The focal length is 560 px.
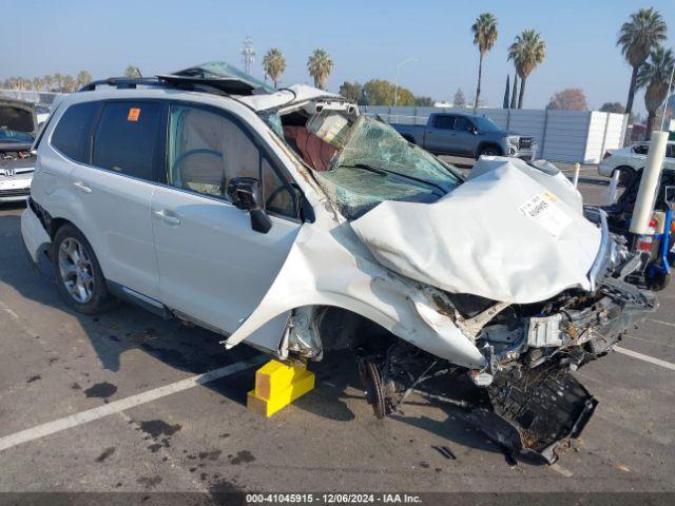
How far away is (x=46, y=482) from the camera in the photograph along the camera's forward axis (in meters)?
2.90

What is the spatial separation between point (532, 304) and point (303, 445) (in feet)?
5.01

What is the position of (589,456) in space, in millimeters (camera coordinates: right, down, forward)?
(1473, 1195, 3309)

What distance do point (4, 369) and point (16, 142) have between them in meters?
7.53

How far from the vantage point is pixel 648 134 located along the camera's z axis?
3947 centimetres

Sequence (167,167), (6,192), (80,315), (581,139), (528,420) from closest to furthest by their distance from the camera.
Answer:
(528,420) → (167,167) → (80,315) → (6,192) → (581,139)

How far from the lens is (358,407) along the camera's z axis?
374 centimetres

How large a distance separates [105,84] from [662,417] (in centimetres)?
508

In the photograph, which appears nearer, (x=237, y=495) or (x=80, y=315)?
(x=237, y=495)

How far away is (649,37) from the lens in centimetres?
4231

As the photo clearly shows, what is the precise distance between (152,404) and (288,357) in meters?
0.99

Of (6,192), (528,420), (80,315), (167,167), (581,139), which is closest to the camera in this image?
(528,420)

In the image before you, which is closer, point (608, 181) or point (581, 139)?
point (608, 181)

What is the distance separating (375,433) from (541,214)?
1642 mm

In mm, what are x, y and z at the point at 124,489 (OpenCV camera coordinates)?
(-1081, 1204, 2873)

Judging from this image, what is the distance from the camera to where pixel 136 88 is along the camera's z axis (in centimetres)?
453

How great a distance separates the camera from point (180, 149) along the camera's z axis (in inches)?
156

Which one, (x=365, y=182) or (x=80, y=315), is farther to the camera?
(x=80, y=315)

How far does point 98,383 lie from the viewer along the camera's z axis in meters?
3.95

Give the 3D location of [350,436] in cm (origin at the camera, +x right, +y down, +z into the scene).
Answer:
(8, 111, 340)

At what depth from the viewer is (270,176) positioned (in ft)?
11.4

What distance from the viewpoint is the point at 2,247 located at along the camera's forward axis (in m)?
7.36

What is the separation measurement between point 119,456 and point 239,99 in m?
2.29
